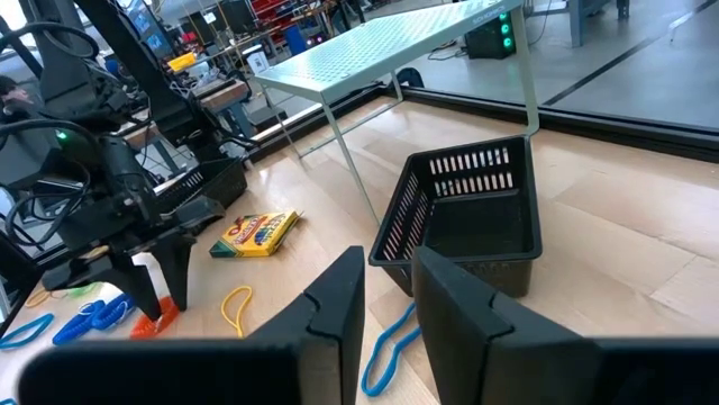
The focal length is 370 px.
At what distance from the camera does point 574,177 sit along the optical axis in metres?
0.335

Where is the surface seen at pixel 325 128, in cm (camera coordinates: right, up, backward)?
(-6.5, 14.3, -72.2)

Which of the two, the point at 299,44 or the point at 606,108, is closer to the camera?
the point at 606,108

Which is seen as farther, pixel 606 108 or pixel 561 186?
pixel 606 108

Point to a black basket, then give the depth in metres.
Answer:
(466, 219), 0.338 metres

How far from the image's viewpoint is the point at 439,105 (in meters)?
0.596

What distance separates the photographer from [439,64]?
12.159 feet

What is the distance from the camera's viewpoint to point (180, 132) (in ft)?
2.050

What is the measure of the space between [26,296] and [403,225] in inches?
25.51

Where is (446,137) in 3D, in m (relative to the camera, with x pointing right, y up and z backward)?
(0.121, 0.086, -0.497)

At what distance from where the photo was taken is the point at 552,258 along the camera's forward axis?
270 millimetres

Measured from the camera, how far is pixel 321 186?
515mm

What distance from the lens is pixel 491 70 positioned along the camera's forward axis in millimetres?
3043

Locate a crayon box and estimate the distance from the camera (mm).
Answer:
(257,234), 444 mm

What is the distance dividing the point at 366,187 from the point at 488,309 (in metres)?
0.400

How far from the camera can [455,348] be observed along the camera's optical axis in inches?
2.96

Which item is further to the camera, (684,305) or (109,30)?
(109,30)

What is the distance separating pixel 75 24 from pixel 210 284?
13.29 inches

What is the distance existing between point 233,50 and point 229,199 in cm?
344.2
